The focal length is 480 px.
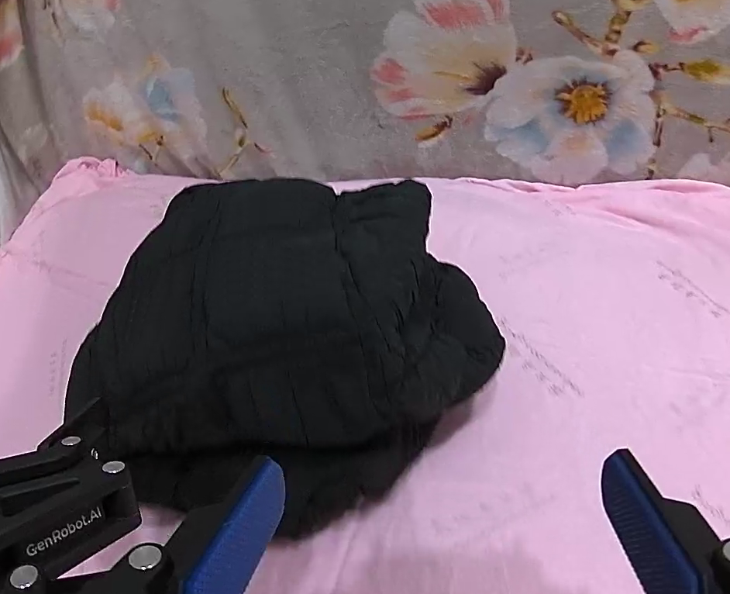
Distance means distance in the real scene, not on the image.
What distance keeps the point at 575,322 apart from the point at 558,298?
1.30 inches

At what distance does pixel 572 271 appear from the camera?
46.2cm

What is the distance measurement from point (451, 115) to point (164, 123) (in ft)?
1.444

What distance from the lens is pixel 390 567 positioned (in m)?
0.280

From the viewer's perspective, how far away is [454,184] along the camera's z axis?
61.3 centimetres

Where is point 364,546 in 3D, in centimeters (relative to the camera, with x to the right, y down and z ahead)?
(-0.5, 16.9, 29.4)

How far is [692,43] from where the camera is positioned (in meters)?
0.375

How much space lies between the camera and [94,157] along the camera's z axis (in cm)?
77.2

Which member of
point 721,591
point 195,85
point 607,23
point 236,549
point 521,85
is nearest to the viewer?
point 721,591

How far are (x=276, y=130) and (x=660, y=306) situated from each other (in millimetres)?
534

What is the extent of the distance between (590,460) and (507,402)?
8.3 centimetres

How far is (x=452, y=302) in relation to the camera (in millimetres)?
319

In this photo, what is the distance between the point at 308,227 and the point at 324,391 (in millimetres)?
98

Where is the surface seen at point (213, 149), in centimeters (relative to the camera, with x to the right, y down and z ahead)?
(-23.8, -22.7, 68.8)

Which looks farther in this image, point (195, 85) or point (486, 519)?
point (195, 85)

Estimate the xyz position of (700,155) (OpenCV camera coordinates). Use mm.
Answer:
(412, -189, 473)

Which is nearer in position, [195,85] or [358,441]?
[358,441]

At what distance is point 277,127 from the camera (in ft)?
2.063

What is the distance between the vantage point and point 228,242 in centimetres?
28.9

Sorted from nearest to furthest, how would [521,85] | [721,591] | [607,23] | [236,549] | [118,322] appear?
[721,591]
[236,549]
[118,322]
[607,23]
[521,85]

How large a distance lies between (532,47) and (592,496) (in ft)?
1.491

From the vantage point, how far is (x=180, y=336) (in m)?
0.258

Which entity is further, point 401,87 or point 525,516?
point 401,87
